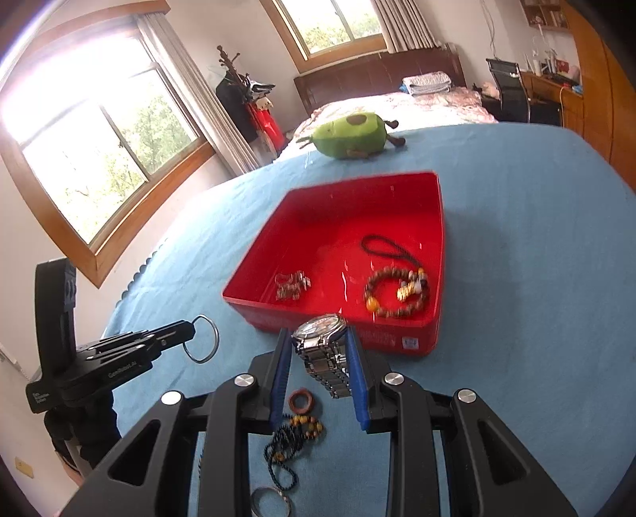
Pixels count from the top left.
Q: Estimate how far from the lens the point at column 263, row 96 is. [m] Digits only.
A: 1.942
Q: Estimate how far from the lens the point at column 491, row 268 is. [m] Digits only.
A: 0.238
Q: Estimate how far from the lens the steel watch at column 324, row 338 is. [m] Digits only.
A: 0.119
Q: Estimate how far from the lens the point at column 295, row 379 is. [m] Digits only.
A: 0.256
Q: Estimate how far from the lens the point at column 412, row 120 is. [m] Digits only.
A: 1.413
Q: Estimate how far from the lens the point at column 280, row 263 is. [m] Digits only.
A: 0.394
